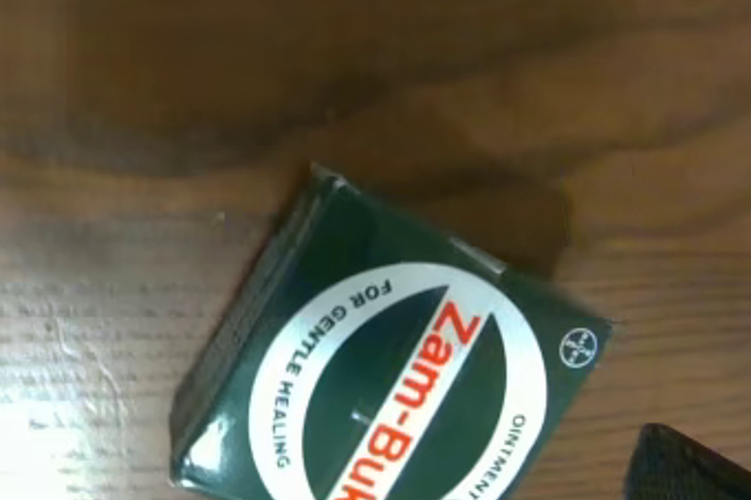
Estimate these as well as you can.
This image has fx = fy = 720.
1. If you had to move the green Zam-Buk box at 388,364 by hand to line it up with the gripper, which sideways direction in the image would you move it?
Left.
2. Suppose the gripper extends 20 mm forward. Do the fingertips end up beyond the point level with the green Zam-Buk box at 388,364? Reply YES or NO.
NO.
